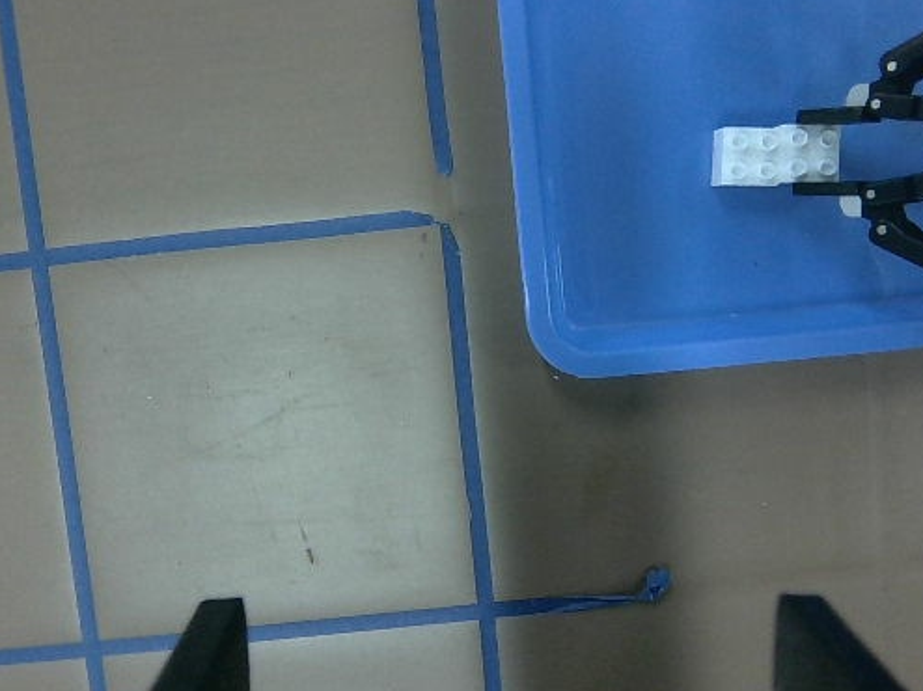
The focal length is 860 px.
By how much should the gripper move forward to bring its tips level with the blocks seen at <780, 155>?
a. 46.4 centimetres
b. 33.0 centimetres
b. 33.0 centimetres
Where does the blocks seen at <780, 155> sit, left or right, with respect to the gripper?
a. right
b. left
a. right
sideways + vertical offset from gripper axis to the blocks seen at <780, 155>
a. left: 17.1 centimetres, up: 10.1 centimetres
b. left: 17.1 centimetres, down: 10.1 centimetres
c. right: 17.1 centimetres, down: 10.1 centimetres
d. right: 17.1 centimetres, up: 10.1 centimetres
d. right: 17.1 centimetres, up: 10.1 centimetres
